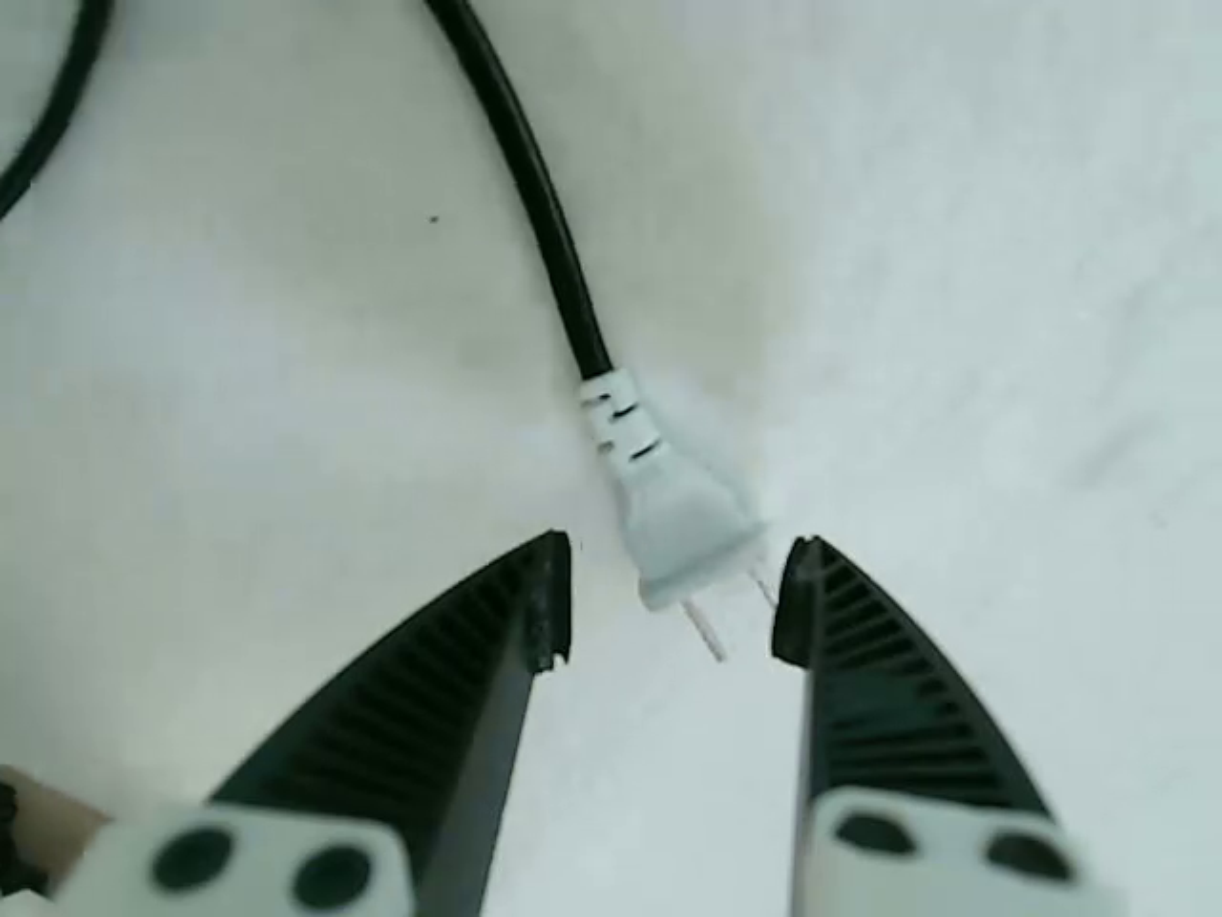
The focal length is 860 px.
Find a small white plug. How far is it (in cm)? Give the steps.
Location: (694, 530)
Opposite edges: (620, 518), (730, 484)
Size in pixels = √((730 − 620)² + (518 − 484)²) = 115 px
Physical size ≈ 1.9 cm
Depth = focal length × physical size / size in pixels = 860 × 1.9 / 115 = 14.2 cm
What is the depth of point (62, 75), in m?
0.12
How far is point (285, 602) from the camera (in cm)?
15.4
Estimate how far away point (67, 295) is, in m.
0.13
